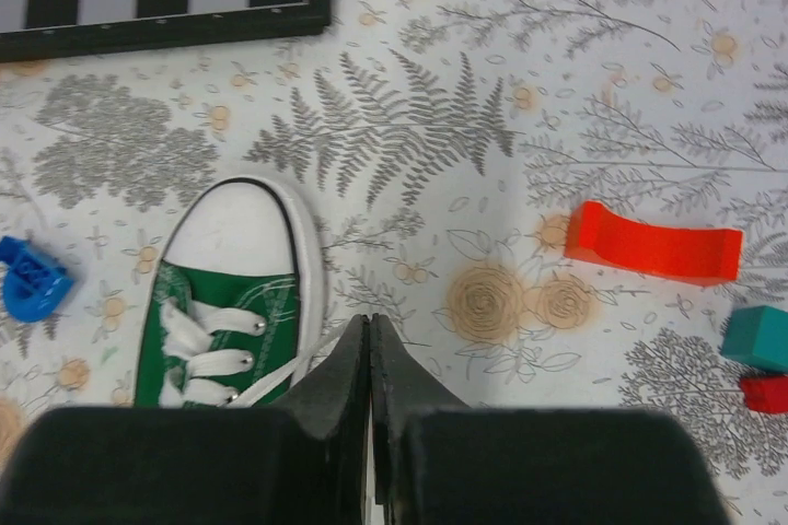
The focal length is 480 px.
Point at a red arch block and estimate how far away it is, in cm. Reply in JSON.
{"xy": [680, 254], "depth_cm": 23.9}
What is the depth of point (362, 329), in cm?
12.9
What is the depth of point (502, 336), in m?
0.252
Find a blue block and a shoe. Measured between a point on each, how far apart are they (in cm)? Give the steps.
Blue block: at (769, 341), depth ≈ 21.6 cm
Shoe: at (234, 314), depth ≈ 21.2 cm
Offset in the image plane ≈ 24.6 cm
Depth offset = 21.6 - 21.2 = 0.4 cm
Straight-line distance = √(offset in the image plane² + depth offset²) = √(24.6² + 0.4²) = 24.6 cm
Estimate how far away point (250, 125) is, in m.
0.288
